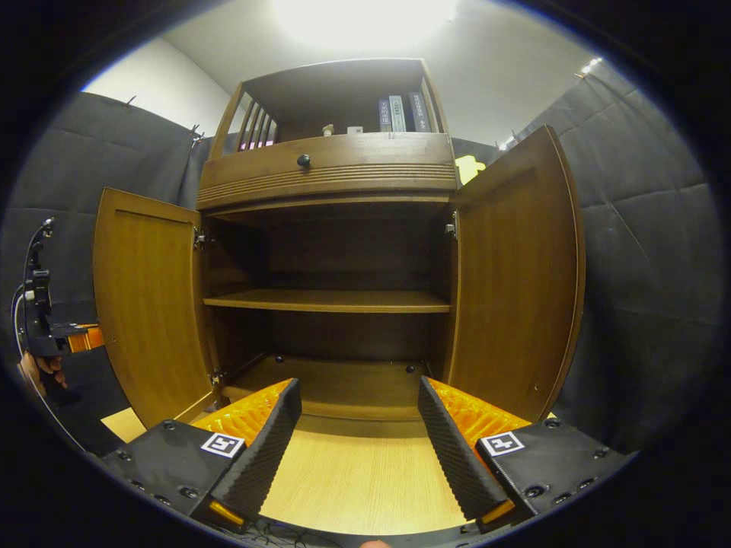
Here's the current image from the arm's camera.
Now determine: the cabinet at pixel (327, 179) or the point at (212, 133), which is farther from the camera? the point at (212, 133)
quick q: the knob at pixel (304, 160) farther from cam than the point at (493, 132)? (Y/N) N
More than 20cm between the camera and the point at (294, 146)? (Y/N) Y
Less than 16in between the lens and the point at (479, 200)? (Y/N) Y
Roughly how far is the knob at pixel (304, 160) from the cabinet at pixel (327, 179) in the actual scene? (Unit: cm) 6.6cm
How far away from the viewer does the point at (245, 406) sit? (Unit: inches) 3.8in
